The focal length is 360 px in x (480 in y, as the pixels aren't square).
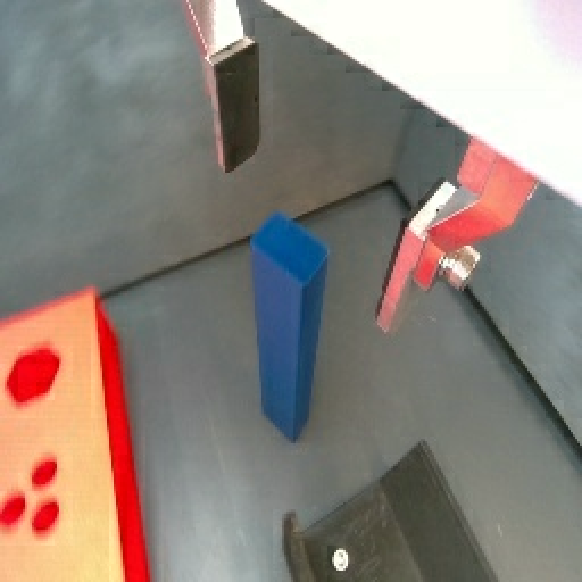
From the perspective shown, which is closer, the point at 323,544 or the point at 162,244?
the point at 323,544

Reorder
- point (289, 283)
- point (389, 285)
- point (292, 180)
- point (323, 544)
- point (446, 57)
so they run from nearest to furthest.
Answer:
point (446, 57) < point (389, 285) < point (289, 283) < point (323, 544) < point (292, 180)

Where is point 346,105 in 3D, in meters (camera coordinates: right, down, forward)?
(0.060, -0.134, 0.338)

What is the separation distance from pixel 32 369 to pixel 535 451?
15.00 inches

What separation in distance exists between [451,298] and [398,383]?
0.296 ft

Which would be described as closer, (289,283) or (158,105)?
(289,283)

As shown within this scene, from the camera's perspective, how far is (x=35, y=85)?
0.951 ft

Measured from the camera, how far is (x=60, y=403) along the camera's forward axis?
0.768 ft

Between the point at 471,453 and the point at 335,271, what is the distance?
6.44 inches

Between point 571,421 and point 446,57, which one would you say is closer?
point 446,57

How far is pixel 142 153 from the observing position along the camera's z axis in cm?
31.9

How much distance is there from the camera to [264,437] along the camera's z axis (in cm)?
27.6

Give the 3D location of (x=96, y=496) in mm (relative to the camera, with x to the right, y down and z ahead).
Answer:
(-111, 90, 208)

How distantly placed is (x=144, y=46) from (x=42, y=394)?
0.762 feet

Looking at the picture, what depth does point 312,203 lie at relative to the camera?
376mm

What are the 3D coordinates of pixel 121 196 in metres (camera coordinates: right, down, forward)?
(-0.146, -0.066, 0.319)

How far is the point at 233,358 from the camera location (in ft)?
1.005

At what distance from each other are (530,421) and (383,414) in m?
0.119

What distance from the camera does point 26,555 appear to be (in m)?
0.194

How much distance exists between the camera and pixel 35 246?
305 millimetres

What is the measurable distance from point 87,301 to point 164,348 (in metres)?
0.069

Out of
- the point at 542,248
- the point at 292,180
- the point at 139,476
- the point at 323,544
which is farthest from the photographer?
the point at 292,180

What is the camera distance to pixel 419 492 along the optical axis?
0.768ft
